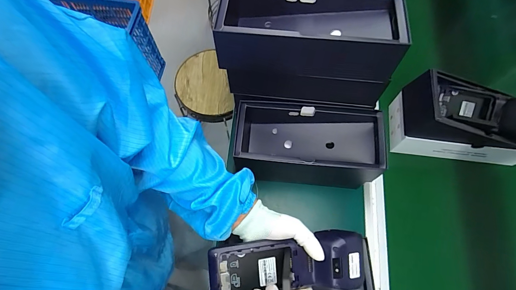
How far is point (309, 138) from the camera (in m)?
0.47
